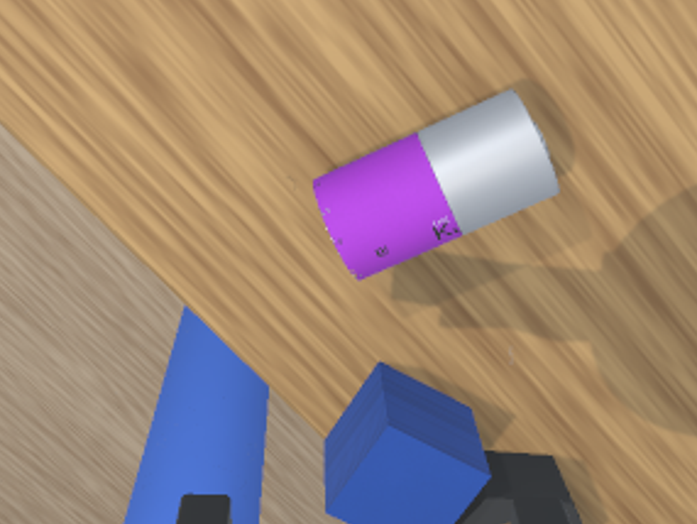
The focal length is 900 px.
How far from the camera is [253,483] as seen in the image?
2.063ft

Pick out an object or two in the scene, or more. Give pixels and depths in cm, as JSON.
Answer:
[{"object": "battery", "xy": [436, 184], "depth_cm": 19.4}, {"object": "nut", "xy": [490, 510], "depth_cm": 23.7}, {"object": "cube", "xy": [402, 461], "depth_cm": 21.9}]

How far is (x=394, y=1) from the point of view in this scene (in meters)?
0.202

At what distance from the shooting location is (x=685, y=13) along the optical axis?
0.676ft

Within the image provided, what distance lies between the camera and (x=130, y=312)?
3.586ft

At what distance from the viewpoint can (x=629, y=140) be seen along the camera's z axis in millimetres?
218

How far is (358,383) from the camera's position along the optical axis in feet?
0.799
